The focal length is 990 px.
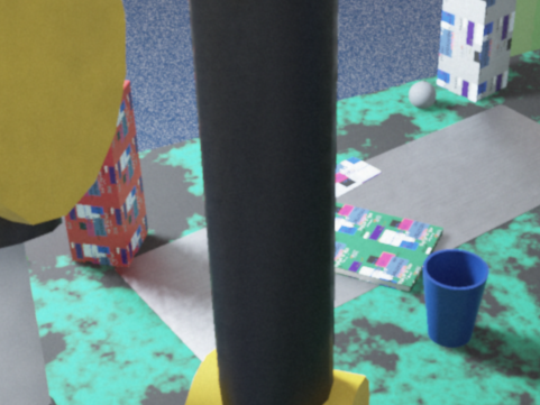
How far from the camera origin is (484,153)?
1.332 metres

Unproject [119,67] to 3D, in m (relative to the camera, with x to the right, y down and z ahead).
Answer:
(-0.060, -0.054, 0.398)

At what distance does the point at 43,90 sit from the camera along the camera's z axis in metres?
0.343

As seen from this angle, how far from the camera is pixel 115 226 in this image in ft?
3.659

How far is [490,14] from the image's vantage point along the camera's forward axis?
1.380 m

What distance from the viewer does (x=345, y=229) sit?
117.9cm

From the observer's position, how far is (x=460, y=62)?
4.730 feet

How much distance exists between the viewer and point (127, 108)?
109.0 cm

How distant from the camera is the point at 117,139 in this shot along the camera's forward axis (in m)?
1.069

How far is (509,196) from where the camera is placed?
1243 millimetres

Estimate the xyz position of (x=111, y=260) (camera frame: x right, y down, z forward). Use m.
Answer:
(-0.183, 0.067, 1.146)
